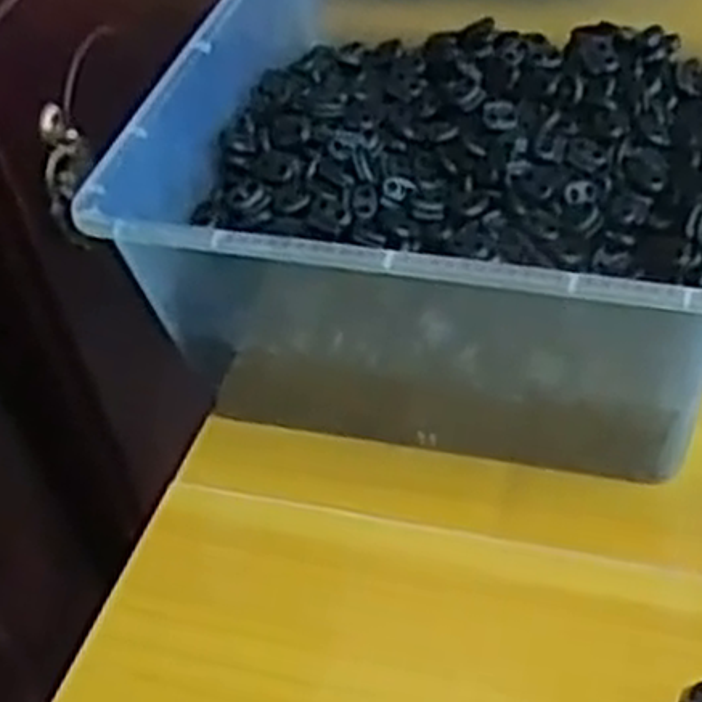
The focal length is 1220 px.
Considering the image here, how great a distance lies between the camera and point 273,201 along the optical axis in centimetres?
63.4

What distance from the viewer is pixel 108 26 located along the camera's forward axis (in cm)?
72.6

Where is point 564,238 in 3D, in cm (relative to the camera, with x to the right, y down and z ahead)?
(10.7, -5.6, 60.7)

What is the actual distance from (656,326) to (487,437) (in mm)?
108

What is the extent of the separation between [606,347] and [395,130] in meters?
0.208

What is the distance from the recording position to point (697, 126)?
25.21 inches

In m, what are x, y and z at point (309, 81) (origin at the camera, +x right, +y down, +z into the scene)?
(-0.023, -0.153, 0.711)

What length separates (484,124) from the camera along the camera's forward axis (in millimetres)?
684

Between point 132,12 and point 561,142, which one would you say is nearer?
point 561,142

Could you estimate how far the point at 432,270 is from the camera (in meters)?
0.498

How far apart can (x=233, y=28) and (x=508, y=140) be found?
159 mm

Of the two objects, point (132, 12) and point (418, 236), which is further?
point (132, 12)

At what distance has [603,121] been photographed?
650 mm

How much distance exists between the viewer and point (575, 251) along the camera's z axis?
1.976 feet

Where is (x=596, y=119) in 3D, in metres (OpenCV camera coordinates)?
(0.132, -0.124, 0.653)

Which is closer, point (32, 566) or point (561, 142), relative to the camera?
point (561, 142)

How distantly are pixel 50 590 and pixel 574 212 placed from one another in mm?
384

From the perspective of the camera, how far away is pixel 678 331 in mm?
516

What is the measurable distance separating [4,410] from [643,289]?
15.80 inches

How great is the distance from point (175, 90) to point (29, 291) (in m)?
0.154

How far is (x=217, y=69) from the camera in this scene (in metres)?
0.661
